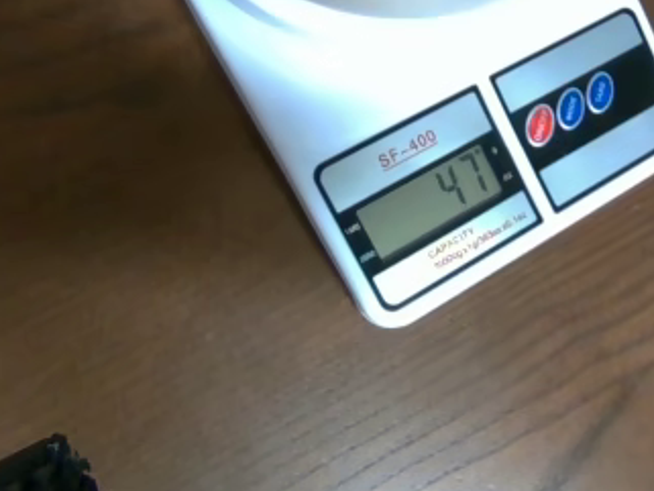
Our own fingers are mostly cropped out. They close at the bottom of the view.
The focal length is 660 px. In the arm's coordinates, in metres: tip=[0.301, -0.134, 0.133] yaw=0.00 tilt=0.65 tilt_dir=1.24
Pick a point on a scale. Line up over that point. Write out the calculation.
Scale: at (461, 127)
Spot straight below the gripper: (312, 409)
Offset right in the image: about 0.047 m
Offset up in the image: about 0.097 m
Image right, in the arm's axes = (cos(yaw), sin(yaw)) = (cos(0.00), sin(0.00)) = (1.000, 0.000)
Image up, in the arm's axes = (-sin(yaw), cos(yaw)) = (0.000, 1.000)
Move = offset right * image right + offset up * image up = 0.047 * (1.000, 0.000) + 0.097 * (0.000, 1.000) = (0.047, 0.097) m
Target = tip + move = (0.301, -0.134) + (0.047, 0.097) = (0.348, -0.037) m
Distance to move = sqrt(0.047^2 + 0.097^2) = 0.108 m
Lined up before moving (within 0.02 m)? 0.108 >= 0.02, so no
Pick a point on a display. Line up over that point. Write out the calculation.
Display: at (457, 184)
Spot straight below the gripper: (312, 409)
Offset right in the image: about 0.046 m
Offset up in the image: about 0.077 m
Image right, in the arm's axes = (cos(yaw), sin(yaw)) = (cos(0.00), sin(0.00)) = (1.000, 0.000)
Image up, in the arm's axes = (-sin(yaw), cos(yaw)) = (0.000, 1.000)
Move = offset right * image right + offset up * image up = 0.046 * (1.000, 0.000) + 0.077 * (0.000, 1.000) = (0.046, 0.077) m
Target = tip + move = (0.301, -0.134) + (0.046, 0.077) = (0.347, -0.057) m
Distance to move = sqrt(0.046^2 + 0.077^2) = 0.090 m
Lined up before moving (within 0.02 m)? 0.090 >= 0.02, so no
